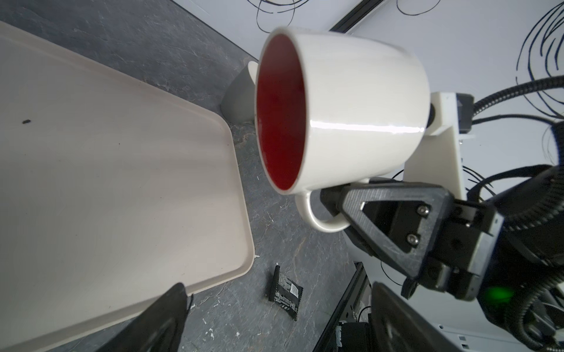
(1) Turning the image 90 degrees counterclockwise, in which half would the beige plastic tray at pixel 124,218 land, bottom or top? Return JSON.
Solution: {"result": "bottom"}
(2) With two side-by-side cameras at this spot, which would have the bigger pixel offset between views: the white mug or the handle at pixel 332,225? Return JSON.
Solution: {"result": "the white mug"}
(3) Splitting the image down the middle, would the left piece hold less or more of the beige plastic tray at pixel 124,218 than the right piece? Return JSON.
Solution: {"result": "more"}
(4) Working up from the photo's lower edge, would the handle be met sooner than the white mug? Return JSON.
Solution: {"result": "yes"}
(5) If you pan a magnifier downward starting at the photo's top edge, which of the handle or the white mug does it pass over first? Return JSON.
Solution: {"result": "the white mug"}
